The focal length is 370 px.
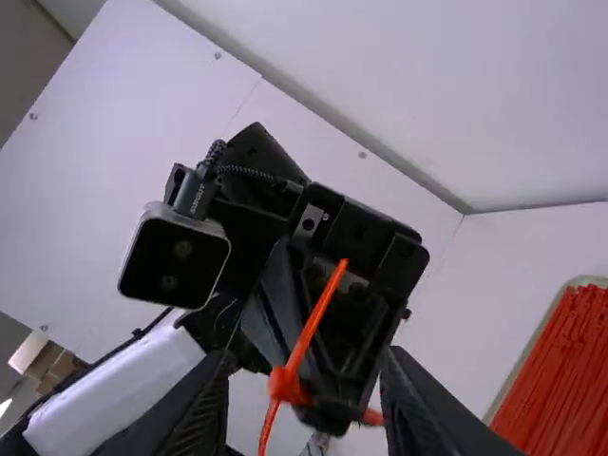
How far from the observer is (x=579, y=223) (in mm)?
576

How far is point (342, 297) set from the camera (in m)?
0.165

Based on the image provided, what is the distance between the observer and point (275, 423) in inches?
34.64

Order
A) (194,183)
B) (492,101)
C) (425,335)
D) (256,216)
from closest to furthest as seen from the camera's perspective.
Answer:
(194,183) → (256,216) → (492,101) → (425,335)

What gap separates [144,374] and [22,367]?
10.599 feet

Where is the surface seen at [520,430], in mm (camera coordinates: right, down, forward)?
(263, 243, 451)

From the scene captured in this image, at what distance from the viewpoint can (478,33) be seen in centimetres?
46.3

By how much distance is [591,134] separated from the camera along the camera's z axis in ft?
1.608

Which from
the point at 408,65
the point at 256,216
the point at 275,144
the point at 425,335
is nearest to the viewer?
the point at 256,216

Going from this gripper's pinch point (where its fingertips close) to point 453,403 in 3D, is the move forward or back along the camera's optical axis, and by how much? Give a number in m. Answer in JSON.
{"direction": "back", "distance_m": 0.031}

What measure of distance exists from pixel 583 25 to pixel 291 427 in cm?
90.2

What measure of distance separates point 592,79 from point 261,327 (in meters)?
0.487

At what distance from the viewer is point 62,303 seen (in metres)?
0.823

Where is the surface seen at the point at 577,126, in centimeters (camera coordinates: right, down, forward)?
(36.4, -14.2, 49.4)

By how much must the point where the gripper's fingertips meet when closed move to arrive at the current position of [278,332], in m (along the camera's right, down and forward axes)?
(-0.011, 0.004, 0.047)

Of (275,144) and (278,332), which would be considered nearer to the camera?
(278,332)

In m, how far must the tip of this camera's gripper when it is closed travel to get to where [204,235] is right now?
0.094

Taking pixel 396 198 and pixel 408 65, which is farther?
pixel 396 198

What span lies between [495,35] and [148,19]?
29.91 inches

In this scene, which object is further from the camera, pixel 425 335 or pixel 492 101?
pixel 425 335

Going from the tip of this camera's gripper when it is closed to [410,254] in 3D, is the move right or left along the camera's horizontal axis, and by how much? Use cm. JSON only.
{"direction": "right", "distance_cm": 4.9}

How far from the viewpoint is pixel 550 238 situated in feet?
2.007

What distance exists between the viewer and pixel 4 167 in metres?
0.814

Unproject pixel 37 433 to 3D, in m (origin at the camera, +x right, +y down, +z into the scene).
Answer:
(-0.216, 0.162, 0.298)

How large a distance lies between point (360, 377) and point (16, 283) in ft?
3.128

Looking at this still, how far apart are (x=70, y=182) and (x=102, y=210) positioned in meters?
0.092

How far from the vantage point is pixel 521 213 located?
0.729 meters
